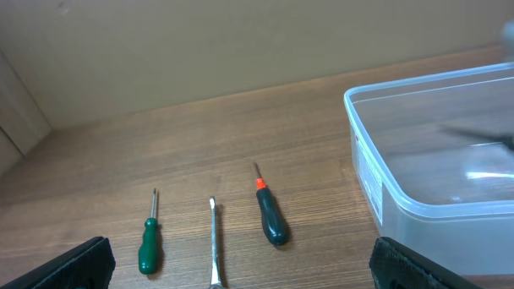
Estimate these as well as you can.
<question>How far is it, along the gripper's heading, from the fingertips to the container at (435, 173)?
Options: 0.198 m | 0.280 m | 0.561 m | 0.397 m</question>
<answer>0.198 m</answer>
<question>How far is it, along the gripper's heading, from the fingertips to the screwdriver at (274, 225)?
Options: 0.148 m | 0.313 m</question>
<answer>0.148 m</answer>
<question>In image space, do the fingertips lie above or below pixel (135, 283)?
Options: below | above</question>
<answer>above</answer>
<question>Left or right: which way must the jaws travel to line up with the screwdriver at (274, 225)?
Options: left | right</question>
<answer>right</answer>
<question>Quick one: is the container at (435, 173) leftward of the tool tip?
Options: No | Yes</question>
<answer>No</answer>
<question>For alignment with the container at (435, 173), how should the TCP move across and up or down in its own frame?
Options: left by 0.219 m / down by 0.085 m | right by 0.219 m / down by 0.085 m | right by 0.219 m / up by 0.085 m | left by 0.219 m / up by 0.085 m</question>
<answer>right by 0.219 m / down by 0.085 m</answer>
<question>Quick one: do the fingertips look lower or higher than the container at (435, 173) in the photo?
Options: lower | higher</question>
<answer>lower</answer>
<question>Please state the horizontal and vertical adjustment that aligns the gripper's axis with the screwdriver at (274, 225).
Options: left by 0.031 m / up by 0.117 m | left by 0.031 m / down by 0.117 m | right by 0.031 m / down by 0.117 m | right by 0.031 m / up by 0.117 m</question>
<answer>right by 0.031 m / down by 0.117 m</answer>
